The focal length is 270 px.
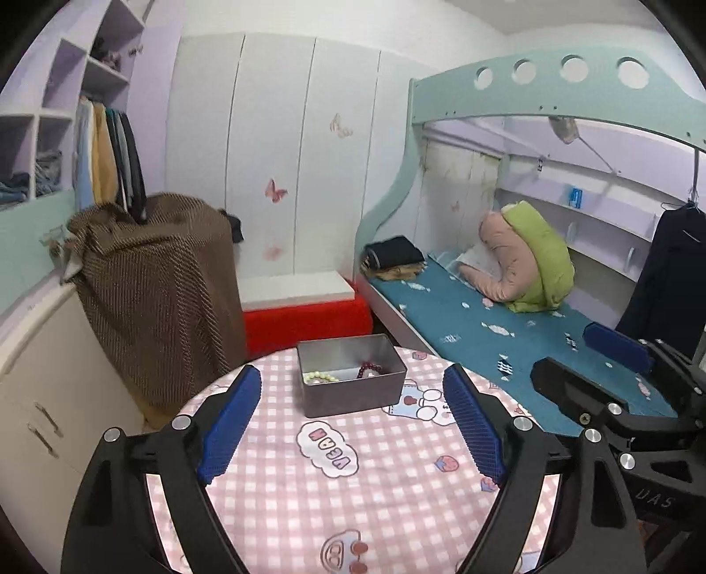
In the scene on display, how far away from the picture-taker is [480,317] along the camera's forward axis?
1.240m

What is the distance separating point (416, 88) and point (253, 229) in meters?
1.315

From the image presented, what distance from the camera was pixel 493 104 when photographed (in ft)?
2.726

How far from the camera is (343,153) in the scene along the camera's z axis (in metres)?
1.426

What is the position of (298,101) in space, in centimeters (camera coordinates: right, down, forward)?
(-30.6, -106.4, 120.0)

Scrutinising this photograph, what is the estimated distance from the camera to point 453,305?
132.6 cm

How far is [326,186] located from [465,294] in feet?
3.286

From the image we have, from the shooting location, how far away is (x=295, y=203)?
4.814 feet

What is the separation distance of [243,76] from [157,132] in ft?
1.768

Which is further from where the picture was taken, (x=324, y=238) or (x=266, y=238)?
(x=324, y=238)

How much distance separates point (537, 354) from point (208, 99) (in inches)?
80.00

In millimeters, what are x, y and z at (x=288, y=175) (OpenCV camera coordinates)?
(-366, -663, 1382)

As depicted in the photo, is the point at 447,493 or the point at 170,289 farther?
the point at 170,289

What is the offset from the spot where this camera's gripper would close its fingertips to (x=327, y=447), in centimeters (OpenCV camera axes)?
(-3.5, 16.2, 18.6)

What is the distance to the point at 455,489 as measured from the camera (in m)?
0.259

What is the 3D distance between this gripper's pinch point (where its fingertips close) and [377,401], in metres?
0.274

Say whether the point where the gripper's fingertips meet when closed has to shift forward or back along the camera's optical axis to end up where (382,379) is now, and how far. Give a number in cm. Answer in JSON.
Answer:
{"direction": "forward", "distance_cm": 22.7}

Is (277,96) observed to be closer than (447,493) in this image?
No

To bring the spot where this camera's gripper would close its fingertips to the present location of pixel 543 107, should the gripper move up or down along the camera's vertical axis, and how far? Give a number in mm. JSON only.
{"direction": "up", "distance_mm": 707}

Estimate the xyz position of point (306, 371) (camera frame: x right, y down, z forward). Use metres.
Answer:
(-0.080, 0.125, 0.433)

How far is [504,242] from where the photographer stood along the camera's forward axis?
1.372 metres

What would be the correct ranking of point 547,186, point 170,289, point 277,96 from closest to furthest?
1. point 170,289
2. point 277,96
3. point 547,186

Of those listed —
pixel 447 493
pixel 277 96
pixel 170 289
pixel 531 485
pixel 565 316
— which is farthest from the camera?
pixel 565 316

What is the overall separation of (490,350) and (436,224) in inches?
43.75

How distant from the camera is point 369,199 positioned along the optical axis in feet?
5.288

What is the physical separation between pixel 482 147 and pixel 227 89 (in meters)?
1.747

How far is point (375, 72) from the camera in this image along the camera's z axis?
1237mm
